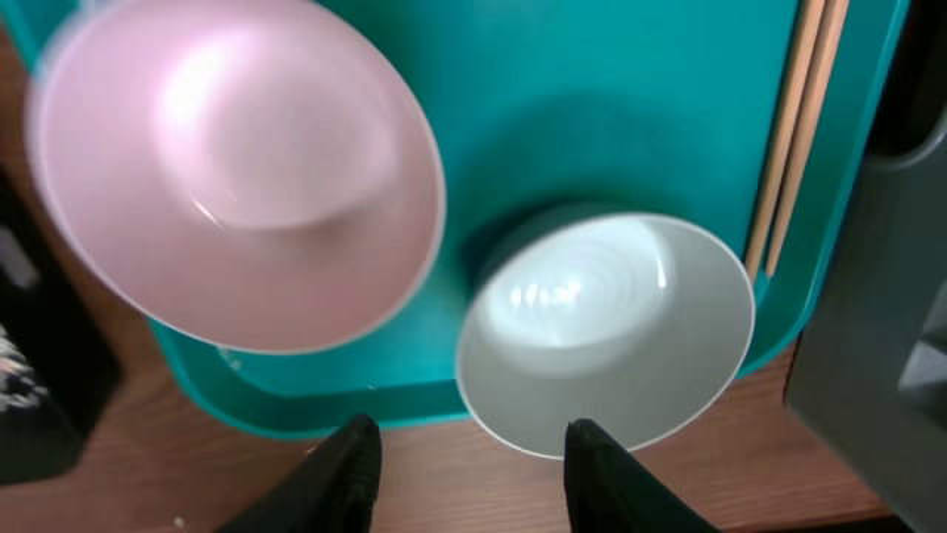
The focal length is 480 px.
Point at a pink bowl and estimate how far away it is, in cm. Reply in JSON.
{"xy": [234, 157], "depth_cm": 18.2}
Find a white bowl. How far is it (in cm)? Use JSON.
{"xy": [607, 335], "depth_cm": 24.4}
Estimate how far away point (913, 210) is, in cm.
19.3
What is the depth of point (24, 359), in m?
0.180
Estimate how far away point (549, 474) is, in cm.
30.1
